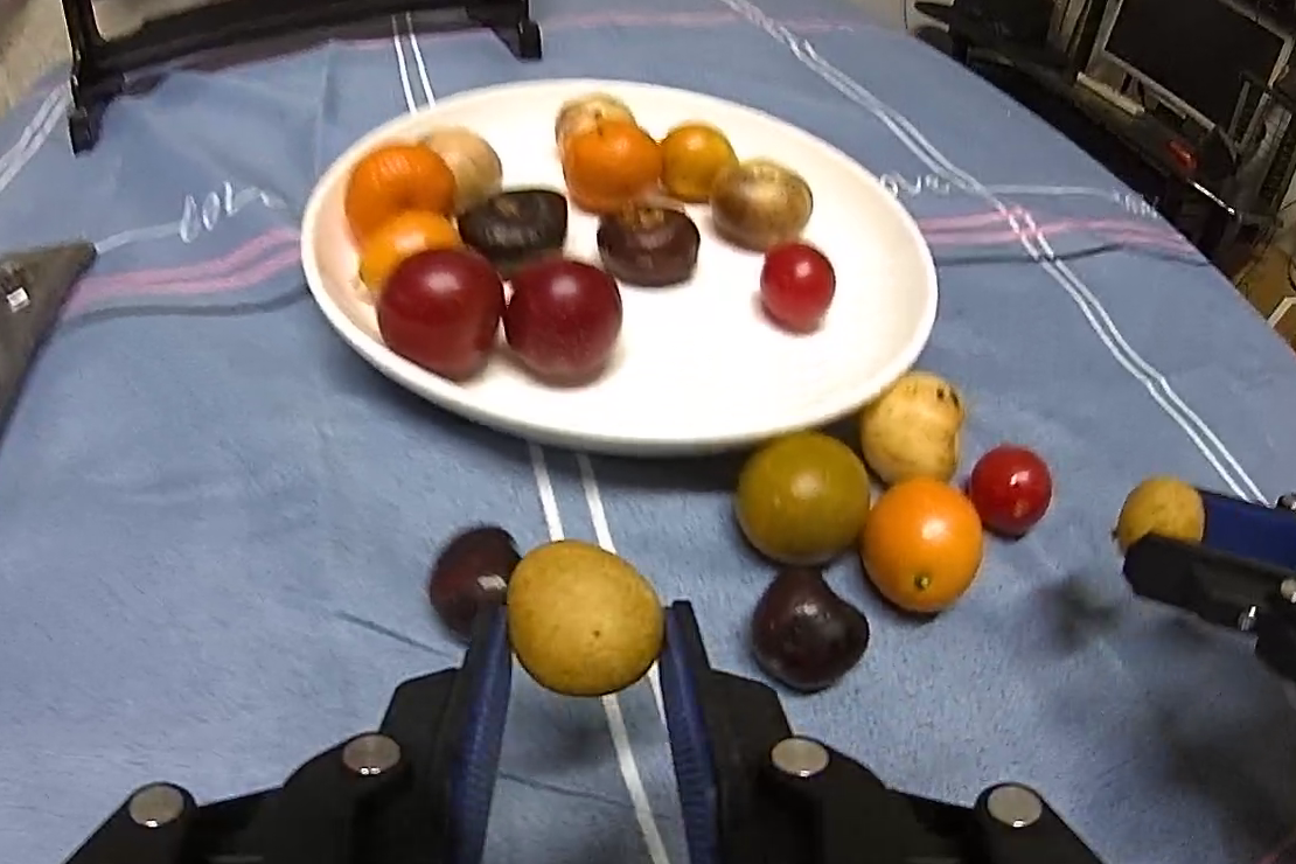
> In the wrist camera image, does the small yellow fruit at [584, 615] need to be moved right or left to be at the cherry tomato at [799, 278]?
right
> camera-relative depth of the white plate at [701, 374] versus the small yellow fruit at [584, 615]: farther or closer?
farther
> Which way, up or down in the image, would the small yellow fruit at [584, 615] have to slide to end up at the white plate at [701, 374]?
up
> If someone dragged the cherry tomato at [799, 278] to the small yellow fruit at [584, 615], would that drag bring the object closer to the camera or farther from it?
closer
> Is the small yellow fruit at [584, 615] narrow enough to fit between the fingers when they open to 1 cm?
nope
